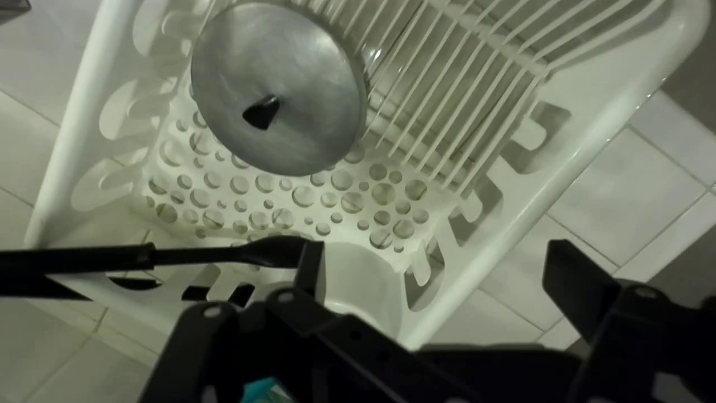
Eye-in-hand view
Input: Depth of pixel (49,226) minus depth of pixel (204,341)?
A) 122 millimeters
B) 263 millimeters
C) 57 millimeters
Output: B
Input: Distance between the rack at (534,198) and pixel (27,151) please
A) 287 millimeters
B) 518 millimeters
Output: B
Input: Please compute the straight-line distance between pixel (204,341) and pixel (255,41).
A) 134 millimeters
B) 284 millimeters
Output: B
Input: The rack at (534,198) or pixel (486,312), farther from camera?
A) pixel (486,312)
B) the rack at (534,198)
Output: A
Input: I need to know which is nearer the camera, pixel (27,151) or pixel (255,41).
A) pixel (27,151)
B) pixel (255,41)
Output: B
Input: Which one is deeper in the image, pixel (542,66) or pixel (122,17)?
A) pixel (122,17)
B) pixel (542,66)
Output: B
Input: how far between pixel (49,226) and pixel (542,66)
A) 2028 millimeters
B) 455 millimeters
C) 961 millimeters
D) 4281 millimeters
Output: B
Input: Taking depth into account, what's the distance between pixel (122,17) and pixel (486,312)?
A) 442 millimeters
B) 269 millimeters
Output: A
